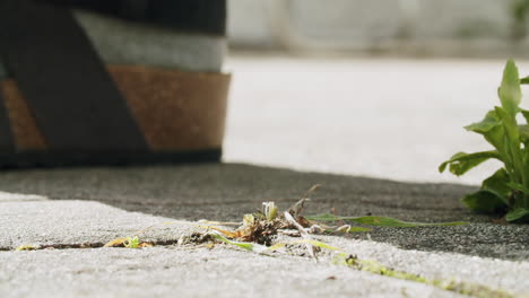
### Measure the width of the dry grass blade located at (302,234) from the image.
Somewhere near 2 millimetres.

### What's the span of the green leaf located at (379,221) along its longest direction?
45 millimetres.

